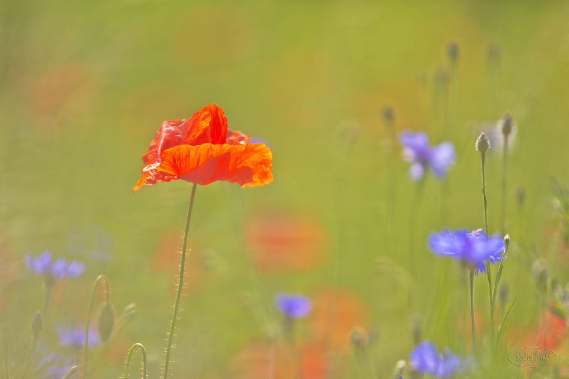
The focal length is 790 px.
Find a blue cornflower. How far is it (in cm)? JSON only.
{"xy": [467, 247], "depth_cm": 41.3}
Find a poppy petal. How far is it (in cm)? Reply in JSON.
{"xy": [219, 163], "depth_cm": 44.9}
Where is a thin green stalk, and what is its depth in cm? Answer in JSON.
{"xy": [487, 235], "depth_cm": 44.2}
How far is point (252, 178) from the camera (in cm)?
46.9
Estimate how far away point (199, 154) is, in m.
0.436
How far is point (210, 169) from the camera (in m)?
0.449
